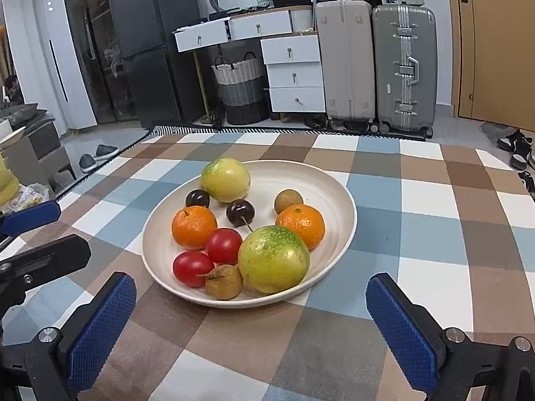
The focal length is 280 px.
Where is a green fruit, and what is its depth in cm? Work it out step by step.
Location: (272, 256)
Opposite edges: (241, 273), (304, 244)
Span in pixels = √((304 − 241)² + (273 − 244)²) = 69 px
Physical span ≈ 5.1 cm
Distance from the camera = focal length × physical span ÷ span in pixels = 280 × 5.1 ÷ 69 = 20.7 cm
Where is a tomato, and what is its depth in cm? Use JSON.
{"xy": [188, 264], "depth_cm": 22.2}
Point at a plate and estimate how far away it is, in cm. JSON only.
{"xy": [320, 190], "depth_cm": 30.9}
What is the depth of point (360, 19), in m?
1.242
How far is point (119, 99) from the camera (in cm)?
254.1
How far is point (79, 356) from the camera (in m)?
0.061
